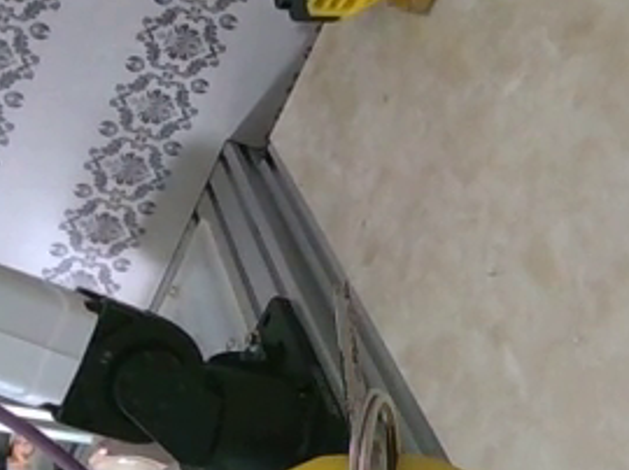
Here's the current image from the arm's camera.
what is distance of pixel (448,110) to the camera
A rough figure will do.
0.49 m.

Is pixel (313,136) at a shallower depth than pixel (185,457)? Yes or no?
No.

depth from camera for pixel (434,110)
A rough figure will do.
0.51 m.

